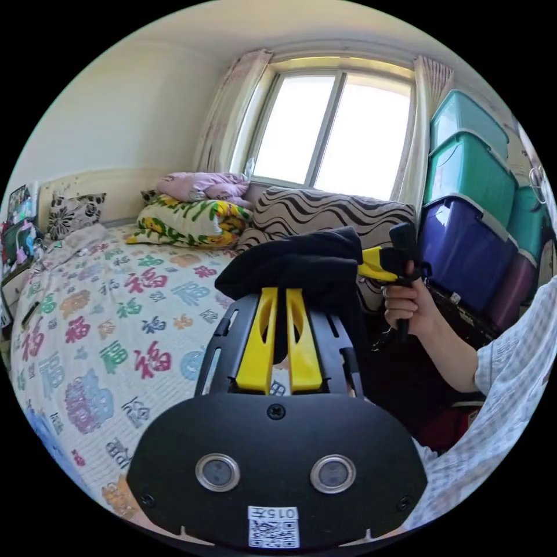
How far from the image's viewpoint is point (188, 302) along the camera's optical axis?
641 mm

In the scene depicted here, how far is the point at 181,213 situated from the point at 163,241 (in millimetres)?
266

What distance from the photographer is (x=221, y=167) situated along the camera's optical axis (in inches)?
55.44

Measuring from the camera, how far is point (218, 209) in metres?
1.002

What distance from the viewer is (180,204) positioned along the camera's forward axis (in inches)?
41.93

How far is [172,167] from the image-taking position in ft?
4.444

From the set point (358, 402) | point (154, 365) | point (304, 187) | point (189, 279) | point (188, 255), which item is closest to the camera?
point (358, 402)

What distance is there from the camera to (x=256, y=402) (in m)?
0.049

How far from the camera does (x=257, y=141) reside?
4.582 ft

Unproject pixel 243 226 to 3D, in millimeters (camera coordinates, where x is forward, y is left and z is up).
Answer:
(1348, 322, 503)

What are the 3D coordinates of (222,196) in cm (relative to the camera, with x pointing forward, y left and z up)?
(111.0, 44.8, 67.5)

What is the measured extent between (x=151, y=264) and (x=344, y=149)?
69.43 inches

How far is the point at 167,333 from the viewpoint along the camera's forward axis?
47.5cm

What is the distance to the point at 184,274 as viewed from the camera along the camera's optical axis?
810mm

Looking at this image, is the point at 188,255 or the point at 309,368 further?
the point at 188,255

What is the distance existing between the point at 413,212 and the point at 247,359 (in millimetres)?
1119

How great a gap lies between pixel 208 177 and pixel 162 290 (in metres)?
0.940

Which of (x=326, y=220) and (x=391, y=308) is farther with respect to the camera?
(x=326, y=220)

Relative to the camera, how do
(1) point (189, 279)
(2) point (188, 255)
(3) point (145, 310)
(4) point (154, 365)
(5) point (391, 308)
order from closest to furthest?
(5) point (391, 308) → (4) point (154, 365) → (3) point (145, 310) → (1) point (189, 279) → (2) point (188, 255)

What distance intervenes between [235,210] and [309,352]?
1.320 meters

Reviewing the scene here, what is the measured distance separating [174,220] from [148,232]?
266 mm

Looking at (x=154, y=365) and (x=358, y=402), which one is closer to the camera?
(x=358, y=402)

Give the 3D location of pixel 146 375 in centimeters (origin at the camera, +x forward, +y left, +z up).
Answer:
(32.5, 38.2, -26.0)
